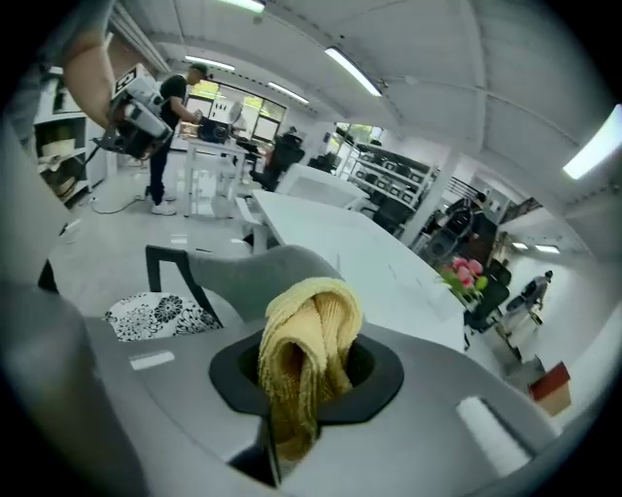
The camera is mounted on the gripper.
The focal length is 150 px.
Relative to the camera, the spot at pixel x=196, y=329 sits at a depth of 30.9 centimetres.
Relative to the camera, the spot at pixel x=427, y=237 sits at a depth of 216.4 centimetres.
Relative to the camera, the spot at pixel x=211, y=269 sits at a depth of 31.3 centimetres.
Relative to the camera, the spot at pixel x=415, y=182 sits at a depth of 229.5 centimetres.
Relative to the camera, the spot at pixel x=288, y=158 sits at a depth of 178.7 centimetres.
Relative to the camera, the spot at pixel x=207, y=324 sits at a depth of 33.9 centimetres.
